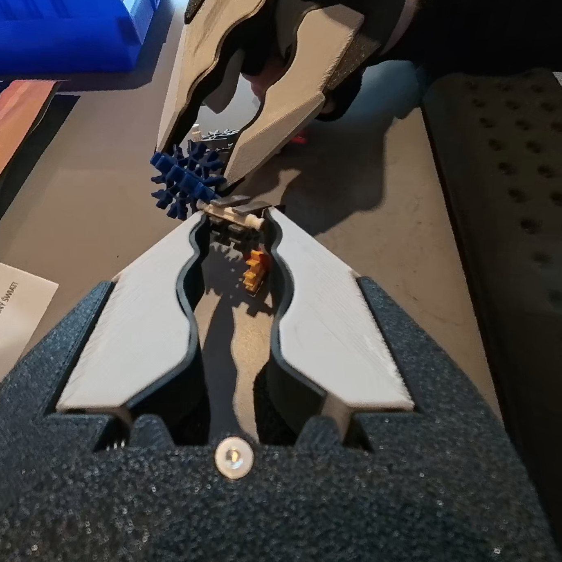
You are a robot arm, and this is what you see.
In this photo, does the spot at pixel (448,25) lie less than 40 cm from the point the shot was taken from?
Yes
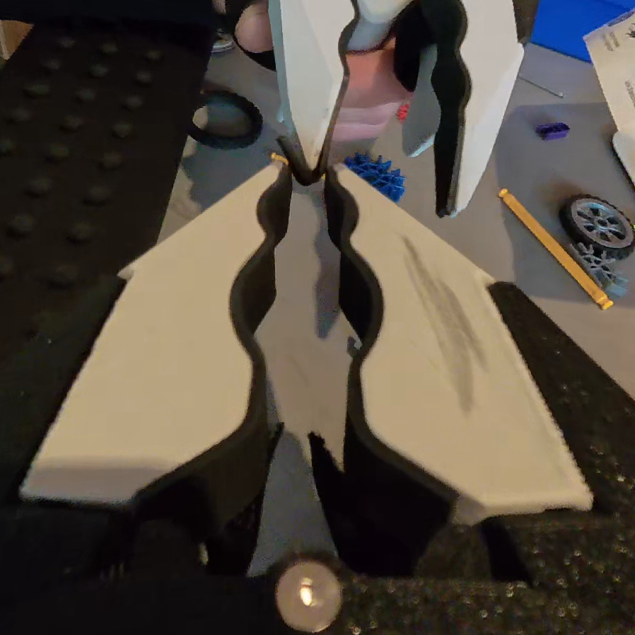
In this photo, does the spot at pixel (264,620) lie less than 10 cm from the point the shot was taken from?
Yes
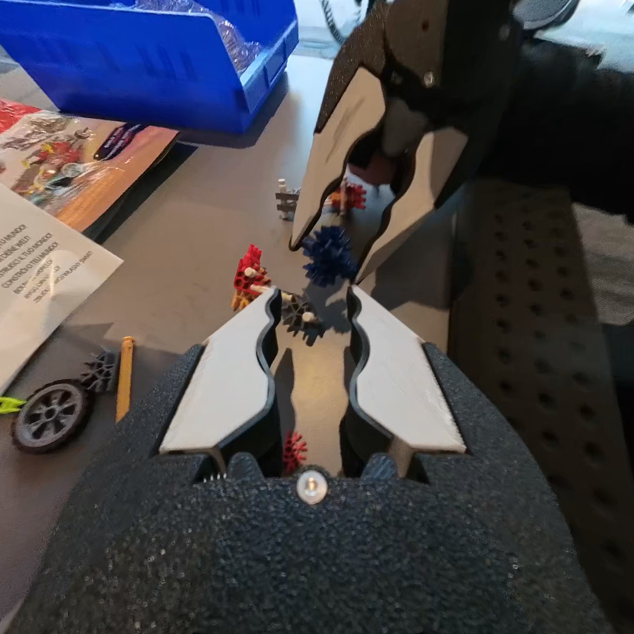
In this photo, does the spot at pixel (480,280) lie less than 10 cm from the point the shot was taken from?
No
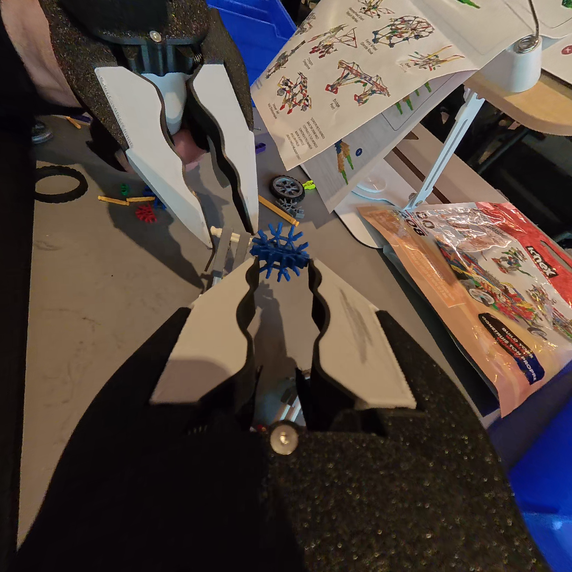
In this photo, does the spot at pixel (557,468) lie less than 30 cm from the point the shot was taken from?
Yes
